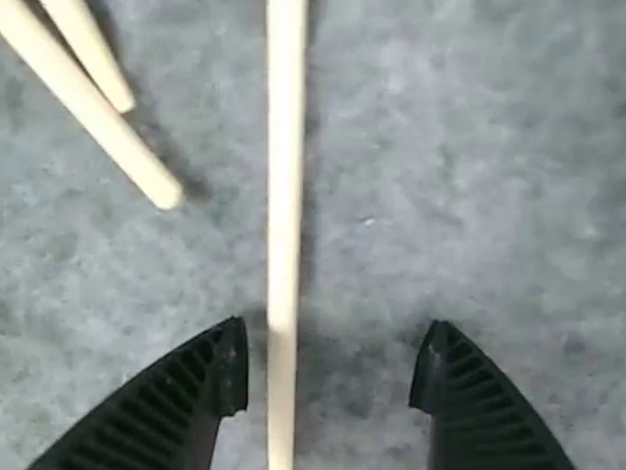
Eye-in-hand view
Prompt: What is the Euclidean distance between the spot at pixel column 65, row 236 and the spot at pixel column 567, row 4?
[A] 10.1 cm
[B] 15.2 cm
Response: A

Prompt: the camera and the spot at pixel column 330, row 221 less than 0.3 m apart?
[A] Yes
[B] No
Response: A

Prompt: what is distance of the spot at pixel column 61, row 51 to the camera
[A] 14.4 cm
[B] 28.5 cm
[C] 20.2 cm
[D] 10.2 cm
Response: D

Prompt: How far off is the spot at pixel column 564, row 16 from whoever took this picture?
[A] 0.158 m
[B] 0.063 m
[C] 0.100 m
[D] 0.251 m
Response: C

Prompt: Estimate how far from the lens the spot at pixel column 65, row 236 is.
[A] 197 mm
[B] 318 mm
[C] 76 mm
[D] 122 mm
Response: D

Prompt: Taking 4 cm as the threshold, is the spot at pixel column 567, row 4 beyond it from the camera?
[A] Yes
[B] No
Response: A

